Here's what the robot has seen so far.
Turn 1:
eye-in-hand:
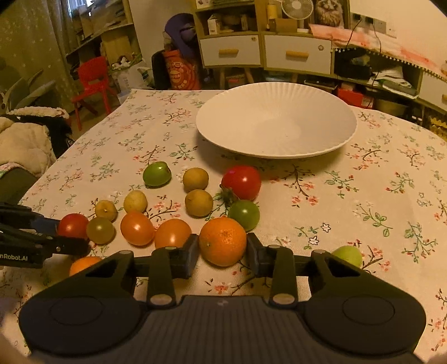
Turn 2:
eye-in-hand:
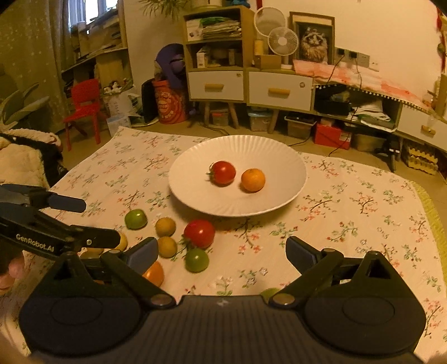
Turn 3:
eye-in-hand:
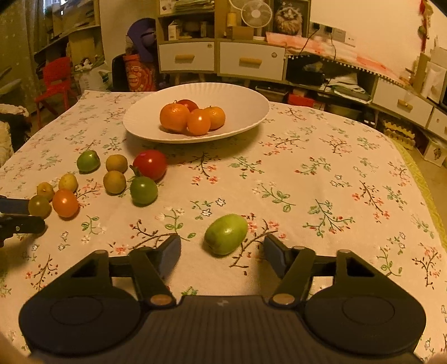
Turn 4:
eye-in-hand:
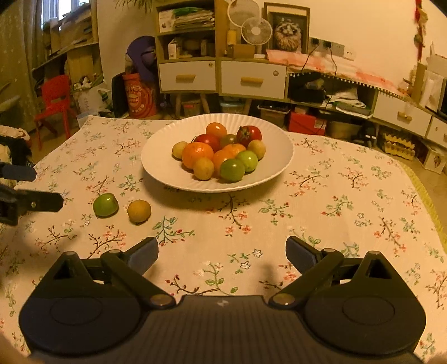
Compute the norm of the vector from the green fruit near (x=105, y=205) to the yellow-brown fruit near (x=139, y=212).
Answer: 2.0 inches
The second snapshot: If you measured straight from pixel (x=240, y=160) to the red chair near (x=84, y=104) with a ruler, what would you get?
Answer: 68.6 inches
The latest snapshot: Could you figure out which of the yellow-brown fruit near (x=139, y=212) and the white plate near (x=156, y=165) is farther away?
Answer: The white plate
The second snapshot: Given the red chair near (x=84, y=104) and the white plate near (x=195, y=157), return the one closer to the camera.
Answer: The white plate
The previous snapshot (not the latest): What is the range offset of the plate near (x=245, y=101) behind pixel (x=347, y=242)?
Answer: 6.2 inches
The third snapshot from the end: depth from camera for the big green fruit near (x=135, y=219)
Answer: 10.9 inches
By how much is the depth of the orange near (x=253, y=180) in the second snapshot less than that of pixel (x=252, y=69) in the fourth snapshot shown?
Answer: 26.9 inches
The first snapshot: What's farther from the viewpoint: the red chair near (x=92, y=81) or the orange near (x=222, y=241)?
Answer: The red chair
